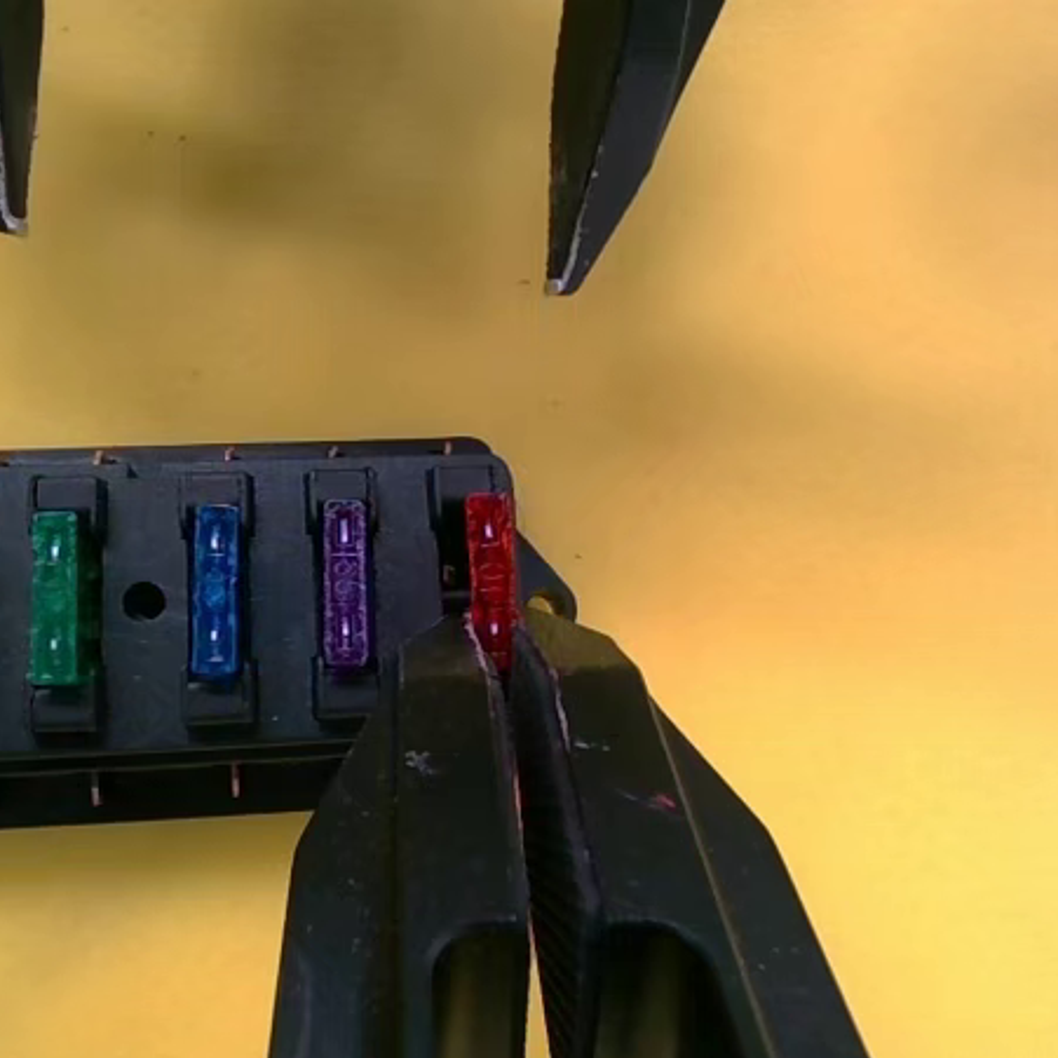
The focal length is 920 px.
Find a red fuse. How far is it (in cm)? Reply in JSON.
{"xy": [489, 510], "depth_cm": 11.3}
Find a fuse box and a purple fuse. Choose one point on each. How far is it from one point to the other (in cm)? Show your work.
Fuse box: at (139, 632), depth ≈ 11.0 cm
Purple fuse: at (348, 540), depth ≈ 11.1 cm
Gap in the image plane ≈ 2.7 cm
Depth gap = 11.1 − 11.0 = 0.1 cm
Distance = √(gap in the image plane² + depth gap²) = √(2.7² + 0.1²) = 2.7 cm
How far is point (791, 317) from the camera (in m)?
0.15
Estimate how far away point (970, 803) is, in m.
0.14
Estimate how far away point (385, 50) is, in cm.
15.8
